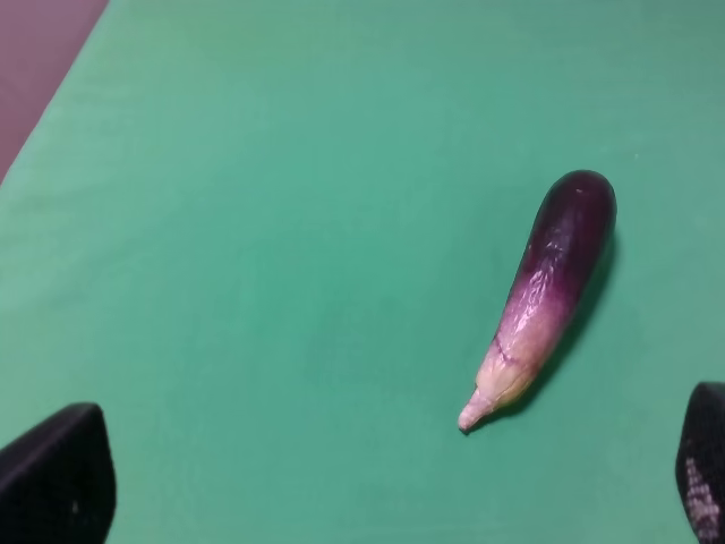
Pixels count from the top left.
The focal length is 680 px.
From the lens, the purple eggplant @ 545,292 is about 36 cm away.
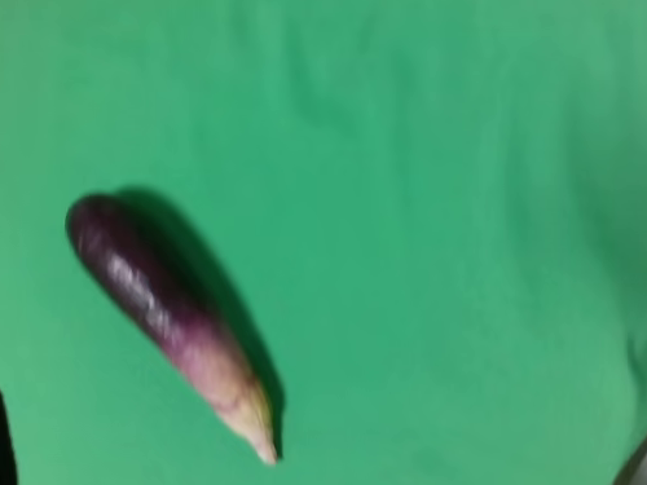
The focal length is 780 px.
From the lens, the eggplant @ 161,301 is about 39 cm away.
